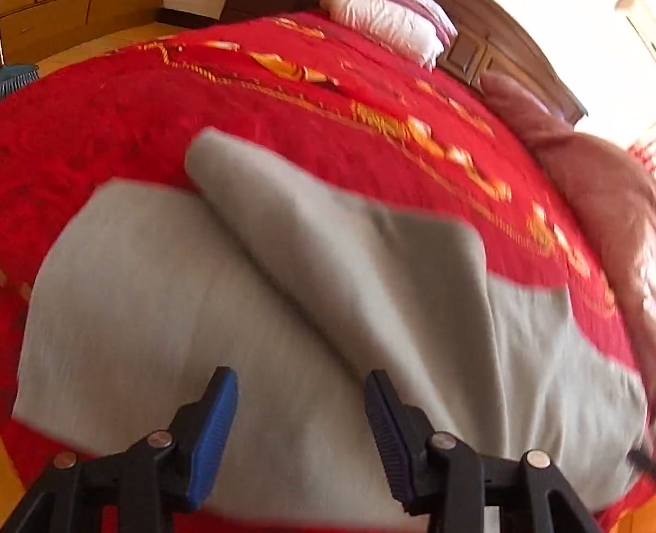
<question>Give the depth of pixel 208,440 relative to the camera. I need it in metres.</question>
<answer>0.070 m</answer>
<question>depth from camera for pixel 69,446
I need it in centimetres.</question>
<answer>7.9 cm</answer>
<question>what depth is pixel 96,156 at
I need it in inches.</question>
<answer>6.1 in</answer>
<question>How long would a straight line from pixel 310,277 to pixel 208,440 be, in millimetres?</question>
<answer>88 mm</answer>
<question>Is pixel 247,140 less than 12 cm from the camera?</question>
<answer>nope</answer>
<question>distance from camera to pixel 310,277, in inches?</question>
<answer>5.8 in</answer>
